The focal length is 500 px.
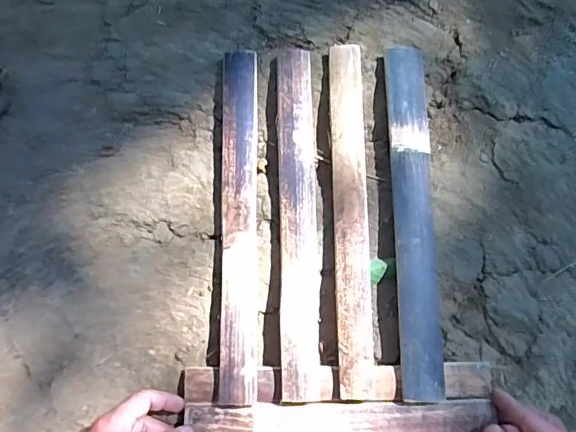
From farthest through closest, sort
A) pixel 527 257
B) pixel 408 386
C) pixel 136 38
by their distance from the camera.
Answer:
1. pixel 136 38
2. pixel 527 257
3. pixel 408 386

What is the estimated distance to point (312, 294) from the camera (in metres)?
0.484

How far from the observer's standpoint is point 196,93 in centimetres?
53.7

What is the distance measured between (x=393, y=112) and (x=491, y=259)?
179mm

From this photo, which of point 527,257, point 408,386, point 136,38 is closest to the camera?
point 408,386

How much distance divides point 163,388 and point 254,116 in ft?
0.929

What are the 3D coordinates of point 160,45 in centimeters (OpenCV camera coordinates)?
(-14.1, -19.0, 55.4)

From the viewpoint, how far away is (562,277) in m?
0.498

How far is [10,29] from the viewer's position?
0.561 meters

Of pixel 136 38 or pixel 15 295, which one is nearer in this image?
pixel 15 295

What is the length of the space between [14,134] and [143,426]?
331 mm

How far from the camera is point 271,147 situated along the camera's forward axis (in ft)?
1.710

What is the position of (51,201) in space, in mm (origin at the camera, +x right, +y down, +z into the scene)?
(-248, -15, 523)

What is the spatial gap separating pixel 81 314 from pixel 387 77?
39.1cm

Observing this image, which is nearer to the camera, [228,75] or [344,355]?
[344,355]

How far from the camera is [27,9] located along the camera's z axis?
565 millimetres

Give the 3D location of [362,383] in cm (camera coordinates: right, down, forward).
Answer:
(6.7, 15.2, 45.1)

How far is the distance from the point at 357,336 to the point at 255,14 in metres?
0.362

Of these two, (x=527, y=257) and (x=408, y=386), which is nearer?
(x=408, y=386)

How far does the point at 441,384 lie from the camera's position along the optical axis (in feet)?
1.513

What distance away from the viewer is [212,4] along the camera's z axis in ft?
1.857

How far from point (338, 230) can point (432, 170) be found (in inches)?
4.63

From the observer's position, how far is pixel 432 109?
531mm
